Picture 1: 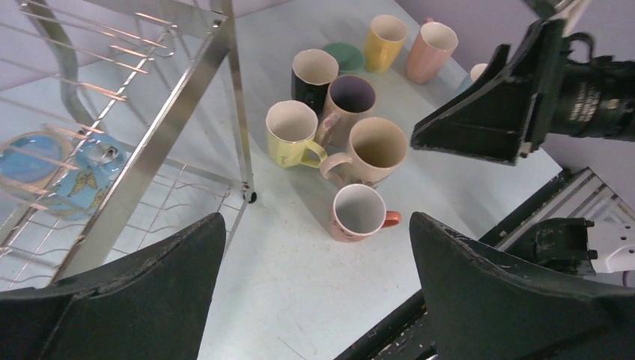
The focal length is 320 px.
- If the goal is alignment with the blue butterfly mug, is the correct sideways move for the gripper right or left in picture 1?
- Left
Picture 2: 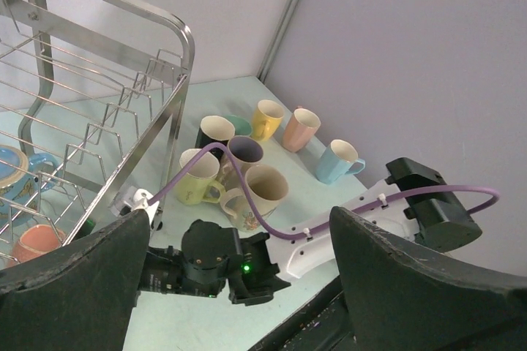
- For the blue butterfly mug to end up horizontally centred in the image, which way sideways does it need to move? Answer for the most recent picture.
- Right
